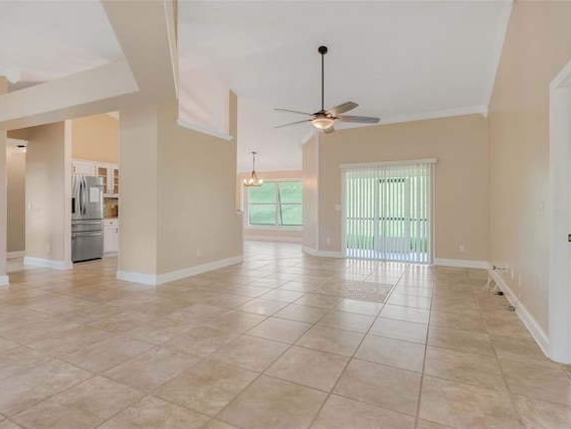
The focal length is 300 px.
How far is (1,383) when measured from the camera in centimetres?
205

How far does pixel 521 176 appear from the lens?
10.2 ft

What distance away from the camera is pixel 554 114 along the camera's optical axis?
87.5 inches

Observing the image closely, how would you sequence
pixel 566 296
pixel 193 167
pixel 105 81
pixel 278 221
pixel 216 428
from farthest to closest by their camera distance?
pixel 278 221, pixel 193 167, pixel 105 81, pixel 566 296, pixel 216 428

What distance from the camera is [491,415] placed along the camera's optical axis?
165 centimetres

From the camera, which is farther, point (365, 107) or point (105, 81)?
point (365, 107)

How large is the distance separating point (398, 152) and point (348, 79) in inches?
85.0

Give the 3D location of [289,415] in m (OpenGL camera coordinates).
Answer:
(0.02, -1.14, -1.68)

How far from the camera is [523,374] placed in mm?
2055

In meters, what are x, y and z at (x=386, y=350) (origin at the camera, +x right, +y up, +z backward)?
(0.84, -1.13, -2.43)

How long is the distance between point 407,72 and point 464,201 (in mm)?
2823

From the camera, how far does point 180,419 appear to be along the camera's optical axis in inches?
65.5

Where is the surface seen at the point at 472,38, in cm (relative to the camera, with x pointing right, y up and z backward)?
(261, 244, -404)

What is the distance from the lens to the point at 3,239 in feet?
15.7

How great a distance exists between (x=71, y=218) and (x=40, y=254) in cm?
102

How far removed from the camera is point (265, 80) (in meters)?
5.52

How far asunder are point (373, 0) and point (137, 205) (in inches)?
171

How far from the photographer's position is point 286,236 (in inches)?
438

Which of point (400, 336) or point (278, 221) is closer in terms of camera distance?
point (400, 336)

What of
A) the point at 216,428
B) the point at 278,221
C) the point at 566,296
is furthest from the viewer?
the point at 278,221

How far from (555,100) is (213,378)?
3.29m

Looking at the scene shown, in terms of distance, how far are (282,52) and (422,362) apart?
175 inches

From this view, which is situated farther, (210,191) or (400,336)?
(210,191)
